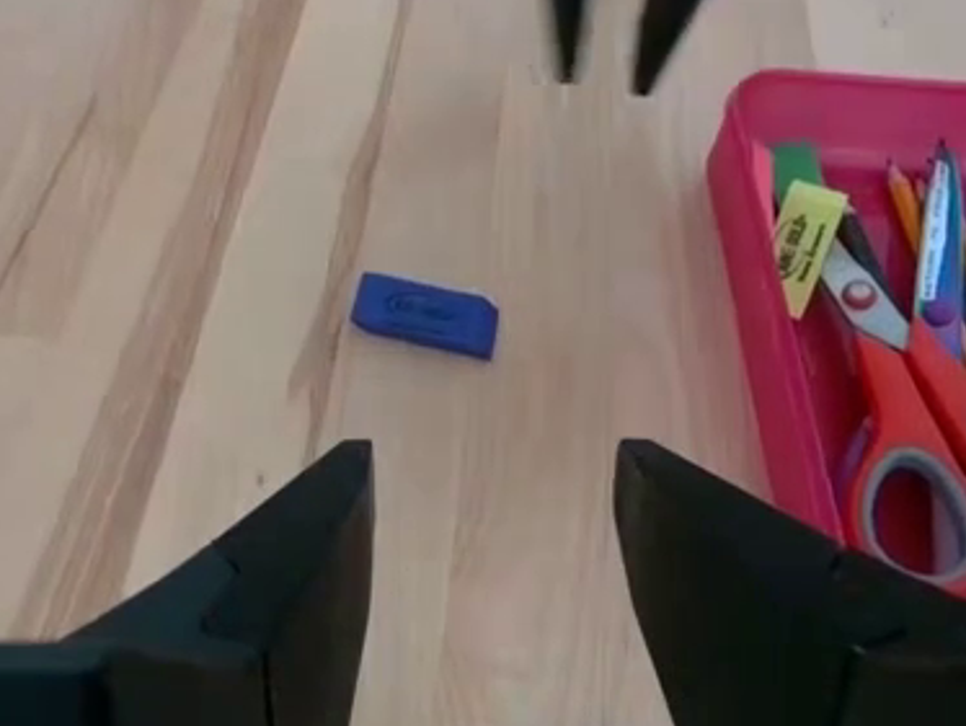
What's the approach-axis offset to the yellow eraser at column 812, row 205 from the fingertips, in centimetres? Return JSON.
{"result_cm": 20.3}
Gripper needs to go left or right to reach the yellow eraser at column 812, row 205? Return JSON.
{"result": "right"}
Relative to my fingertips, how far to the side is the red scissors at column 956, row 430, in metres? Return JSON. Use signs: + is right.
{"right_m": 0.155}
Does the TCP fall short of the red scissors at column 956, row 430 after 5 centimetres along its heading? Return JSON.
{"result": true}
